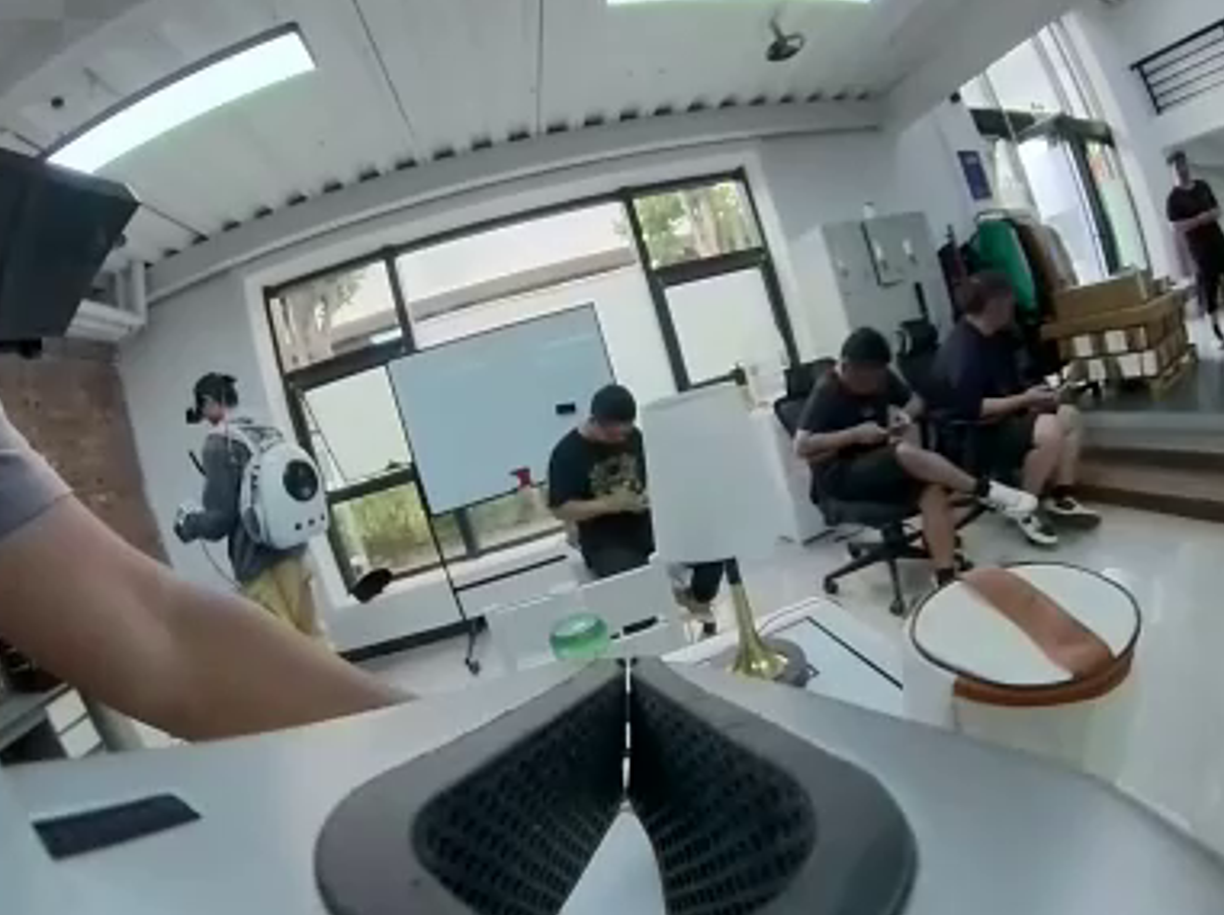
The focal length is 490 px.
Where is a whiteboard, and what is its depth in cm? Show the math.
Location: (486, 402)
Opposite edges: (410, 437), (611, 380)
Apparent size = sqrt((611 - 410)^2 + (437 - 380)^2) = 209 px
Actual size ≈ 116.5 cm
Depth = focal length * actual size / apparent size = 490 * 116.5 / 209 = 273.1 cm
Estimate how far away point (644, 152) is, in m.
3.057
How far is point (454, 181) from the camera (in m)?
2.766
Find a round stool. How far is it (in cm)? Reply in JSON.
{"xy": [1016, 659], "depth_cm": 20.7}
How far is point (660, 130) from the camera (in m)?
2.916
